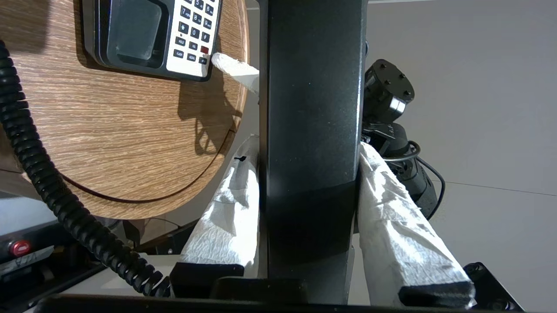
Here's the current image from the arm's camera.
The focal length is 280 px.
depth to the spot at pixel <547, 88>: 70 centimeters
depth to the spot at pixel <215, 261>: 8 centimeters
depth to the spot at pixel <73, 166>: 24 centimeters
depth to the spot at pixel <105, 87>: 26 centimeters
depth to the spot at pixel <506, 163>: 75 centimeters
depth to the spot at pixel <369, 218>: 10 centimeters
